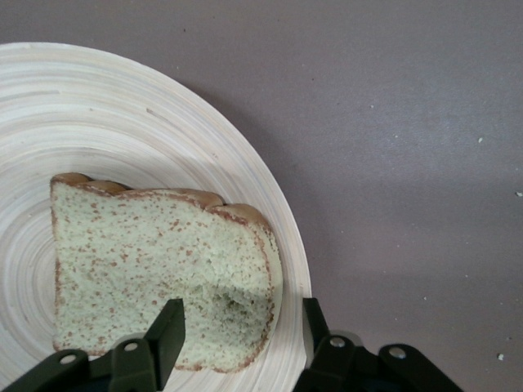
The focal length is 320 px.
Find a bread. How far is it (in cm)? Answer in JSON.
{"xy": [139, 248], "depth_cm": 18.4}
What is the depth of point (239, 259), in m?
0.172
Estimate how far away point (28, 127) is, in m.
0.185
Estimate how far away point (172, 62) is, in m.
0.206
